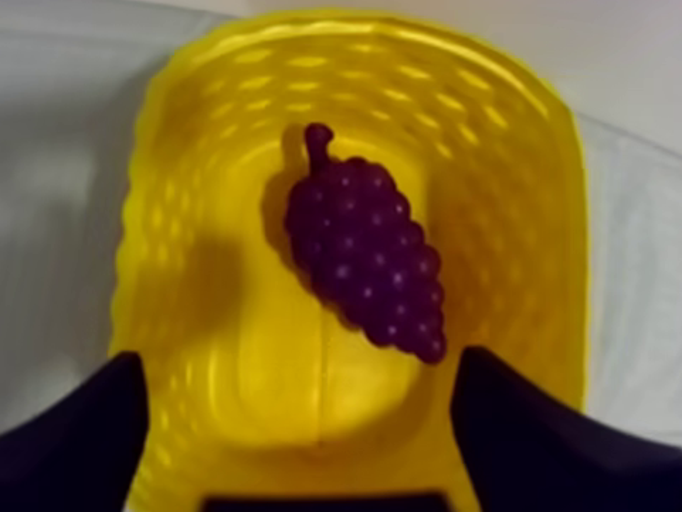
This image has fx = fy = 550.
**Measure the straight-line distance from the yellow basket seen at <153, 200> to the surface at <479, 168>. Measure in centimetres. Say it as you would aloud.**
seventeen centimetres

**quick q: the surface at <479, 168> farther from cam than the surface at <362, 19>?**
yes

**Camera distance of the surface at <580, 351>, in centimetres? Say it as you would aloud.**
twenty-two centimetres

**So how far away from us is the yellow basket seen at <153, 200> in this picture, in centimetres? Say it as you would aloud.**
twenty-one centimetres

